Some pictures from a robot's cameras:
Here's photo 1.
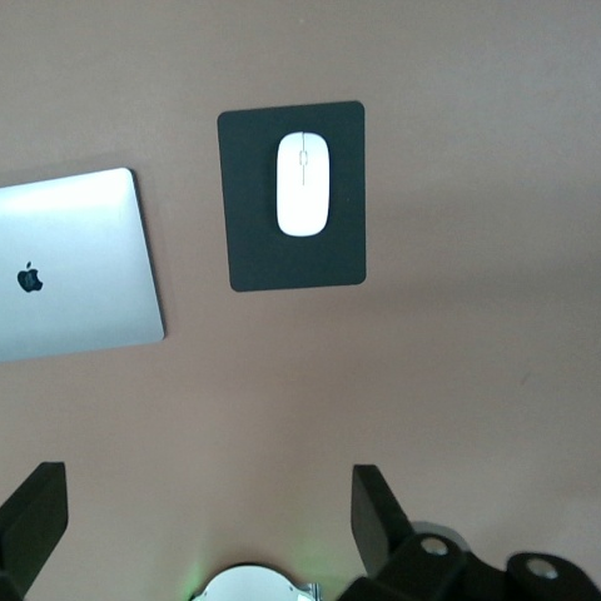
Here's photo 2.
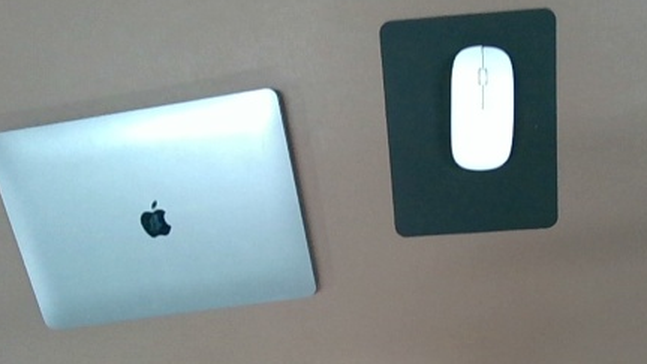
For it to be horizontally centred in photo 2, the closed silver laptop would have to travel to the right.
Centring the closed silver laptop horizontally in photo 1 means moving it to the right.
